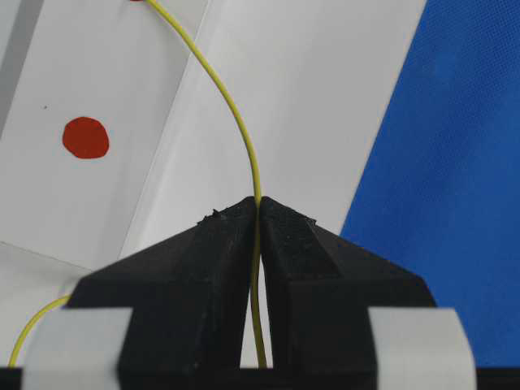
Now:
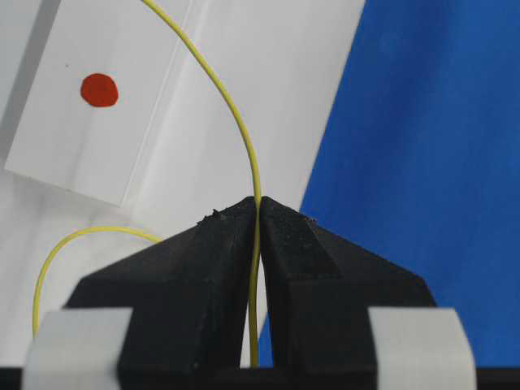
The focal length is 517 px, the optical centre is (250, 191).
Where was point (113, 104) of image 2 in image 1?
[103, 154]
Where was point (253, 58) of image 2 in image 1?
[276, 87]
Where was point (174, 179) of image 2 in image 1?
hidden
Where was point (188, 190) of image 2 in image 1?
hidden
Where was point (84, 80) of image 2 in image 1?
[66, 126]
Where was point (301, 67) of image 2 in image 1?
[334, 98]
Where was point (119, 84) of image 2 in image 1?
[108, 130]
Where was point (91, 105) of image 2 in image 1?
[76, 157]
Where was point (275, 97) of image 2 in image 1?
[301, 135]
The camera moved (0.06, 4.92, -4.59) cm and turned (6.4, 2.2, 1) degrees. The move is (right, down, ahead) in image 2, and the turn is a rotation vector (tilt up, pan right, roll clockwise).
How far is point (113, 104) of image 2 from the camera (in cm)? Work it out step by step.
Same point in image 1: (103, 154)
Lens distortion: small
Without the rotation = (103, 154) rotated by (-6.4, -2.2, -1) degrees = (81, 215)
Disparity in y = 215 - 104 = 111 px
Pixels from centre = 215 - 191 = 24 px
Depth = (focal length × move down - pixels from centre × move ahead) / disparity = (517 × 4.92 - 24 × (-4.59)) / 111 = (2543.64 - (-110.16)) / 111 = 2653.8 / 111 = 23.9 cm
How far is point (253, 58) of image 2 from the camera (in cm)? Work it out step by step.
Same point in image 1: (276, 87)
Lens distortion: small
Without the rotation = (276, 87) rotated by (-6.4, -2.2, -1) degrees = (255, 146)
Disparity in y = 146 - 58 = 88 px
Pixels from centre = 146 - 191 = -45 px
Depth = (focal length × move down - pixels from centre × move ahead) / disparity = (517 × 4.92 - (-45) × (-4.59)) / 88 = (2543.64 - 206.55) / 88 = 2337.09 / 88 = 26.6 cm
